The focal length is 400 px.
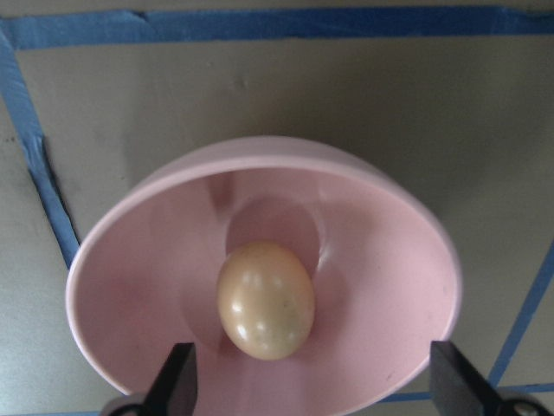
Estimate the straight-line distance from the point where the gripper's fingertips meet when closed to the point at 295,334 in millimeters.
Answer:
12

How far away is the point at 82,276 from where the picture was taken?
125mm

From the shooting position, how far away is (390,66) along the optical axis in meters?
0.15

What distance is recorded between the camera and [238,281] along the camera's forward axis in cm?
16.5

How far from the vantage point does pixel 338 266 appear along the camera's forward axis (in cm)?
18.3

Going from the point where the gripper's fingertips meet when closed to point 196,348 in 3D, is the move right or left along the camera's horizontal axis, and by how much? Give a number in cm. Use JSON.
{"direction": "left", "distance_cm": 5.0}

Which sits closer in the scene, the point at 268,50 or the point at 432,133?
the point at 268,50

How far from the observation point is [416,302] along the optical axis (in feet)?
0.52

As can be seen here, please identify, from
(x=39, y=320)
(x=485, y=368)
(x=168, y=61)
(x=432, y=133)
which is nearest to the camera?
(x=168, y=61)

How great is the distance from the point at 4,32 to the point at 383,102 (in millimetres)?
135

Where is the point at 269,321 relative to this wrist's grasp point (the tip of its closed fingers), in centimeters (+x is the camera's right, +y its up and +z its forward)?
(-1.6, 1.1, 0.6)

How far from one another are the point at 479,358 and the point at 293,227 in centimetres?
16.5

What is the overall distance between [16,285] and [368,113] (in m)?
0.18

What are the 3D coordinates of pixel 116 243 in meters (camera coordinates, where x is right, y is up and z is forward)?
(-0.055, -0.012, 0.134)

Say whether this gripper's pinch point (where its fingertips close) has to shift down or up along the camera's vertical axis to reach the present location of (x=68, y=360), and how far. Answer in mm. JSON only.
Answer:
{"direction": "down", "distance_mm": 30}

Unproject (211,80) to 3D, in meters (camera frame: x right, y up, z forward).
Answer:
(-0.025, 0.046, 0.145)

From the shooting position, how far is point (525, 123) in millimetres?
162

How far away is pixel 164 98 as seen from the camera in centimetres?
14.8

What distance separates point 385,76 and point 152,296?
129 millimetres

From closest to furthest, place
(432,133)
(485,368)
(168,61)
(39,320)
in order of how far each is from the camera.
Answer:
(168,61), (432,133), (39,320), (485,368)

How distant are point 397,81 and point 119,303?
0.13 metres

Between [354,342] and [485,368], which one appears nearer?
[354,342]

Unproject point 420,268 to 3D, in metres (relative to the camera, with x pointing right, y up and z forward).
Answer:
(0.052, -0.023, 0.149)

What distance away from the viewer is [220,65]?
0.469 ft

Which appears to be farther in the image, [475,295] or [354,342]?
[475,295]

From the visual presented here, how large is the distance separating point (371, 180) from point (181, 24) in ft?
0.28

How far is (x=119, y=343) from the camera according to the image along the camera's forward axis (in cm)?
15.3
